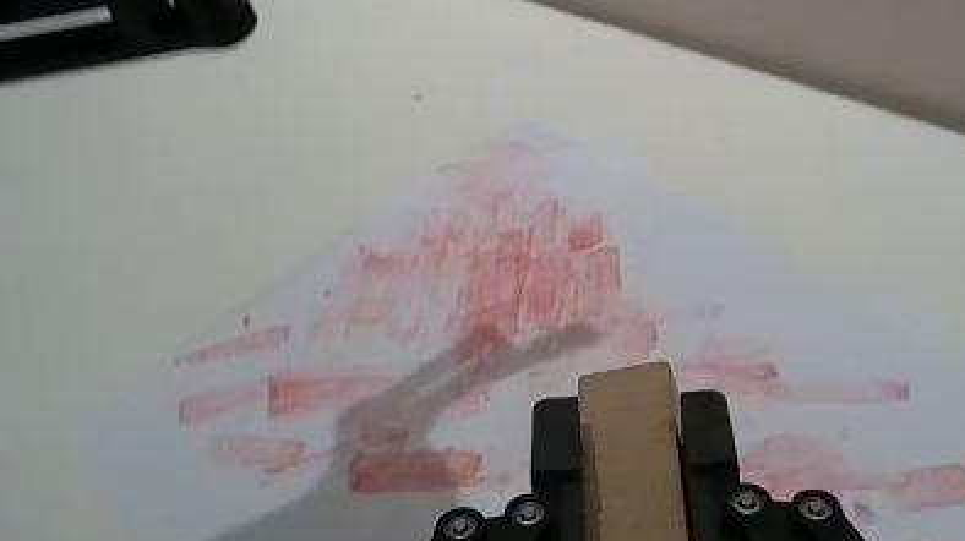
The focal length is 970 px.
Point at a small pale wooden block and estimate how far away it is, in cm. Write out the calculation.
Position in the image: (638, 490)
Endpoints: (584, 500), (681, 489)
Size in the image = sqrt((681 - 584)^2 + (500 - 489)^2) = 98 px
True size ≈ 1.6 cm
Distance from the camera = focal length * true size / size in the image = 970 * 1.6 / 98 = 15.8 cm
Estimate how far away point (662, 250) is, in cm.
34.3
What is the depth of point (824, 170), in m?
0.360
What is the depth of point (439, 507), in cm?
28.5
